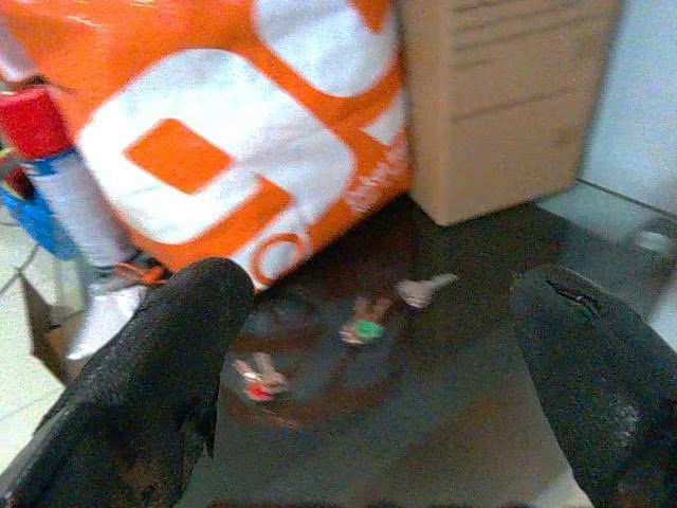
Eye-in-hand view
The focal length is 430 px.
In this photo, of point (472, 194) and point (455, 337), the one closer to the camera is point (455, 337).
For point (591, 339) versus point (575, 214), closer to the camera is point (591, 339).
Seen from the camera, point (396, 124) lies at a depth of 41.9 cm.
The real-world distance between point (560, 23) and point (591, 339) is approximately 37.7 cm.
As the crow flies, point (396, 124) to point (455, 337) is 20.9 cm.
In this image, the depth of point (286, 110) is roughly 34.2 cm.
